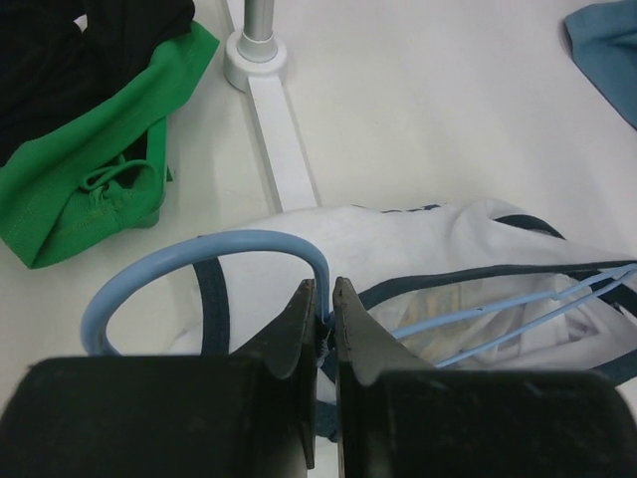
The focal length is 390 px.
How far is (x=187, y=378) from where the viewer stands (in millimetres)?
33

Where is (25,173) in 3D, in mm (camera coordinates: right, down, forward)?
(-166, -37, 214)

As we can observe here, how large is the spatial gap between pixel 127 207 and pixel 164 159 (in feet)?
0.144

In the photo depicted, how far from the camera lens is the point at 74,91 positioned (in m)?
0.257

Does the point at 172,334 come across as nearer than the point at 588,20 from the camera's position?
Yes

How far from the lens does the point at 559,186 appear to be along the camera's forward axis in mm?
382

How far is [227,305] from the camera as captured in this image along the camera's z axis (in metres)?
0.236

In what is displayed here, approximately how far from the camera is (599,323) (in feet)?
0.882

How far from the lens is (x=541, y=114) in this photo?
1.363 ft

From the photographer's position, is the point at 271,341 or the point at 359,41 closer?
the point at 271,341

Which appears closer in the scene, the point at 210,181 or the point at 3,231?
the point at 3,231

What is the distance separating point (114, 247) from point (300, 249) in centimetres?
24.0

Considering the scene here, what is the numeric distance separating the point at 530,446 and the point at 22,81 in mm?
325

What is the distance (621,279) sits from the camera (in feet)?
0.847

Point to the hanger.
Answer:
(214, 243)

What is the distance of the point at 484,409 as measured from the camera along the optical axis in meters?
0.031

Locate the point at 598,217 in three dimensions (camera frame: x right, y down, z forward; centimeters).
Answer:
(27.0, -2.2, 37.7)

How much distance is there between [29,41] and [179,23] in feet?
0.323
